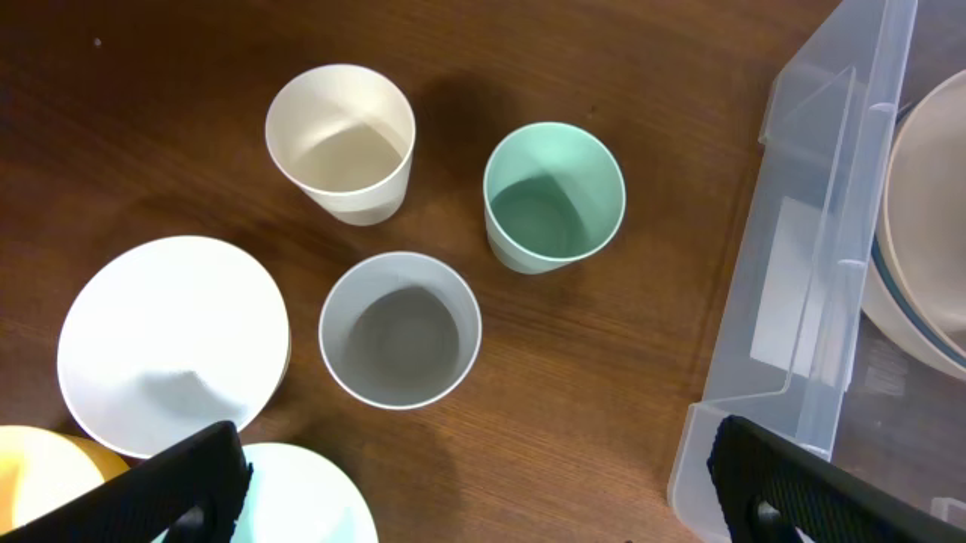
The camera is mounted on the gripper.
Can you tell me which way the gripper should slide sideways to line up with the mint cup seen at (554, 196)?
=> right
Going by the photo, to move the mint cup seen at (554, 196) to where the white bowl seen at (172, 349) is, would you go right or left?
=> left
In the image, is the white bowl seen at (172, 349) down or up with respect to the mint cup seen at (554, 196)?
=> down
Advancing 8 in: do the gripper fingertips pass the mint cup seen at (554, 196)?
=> no
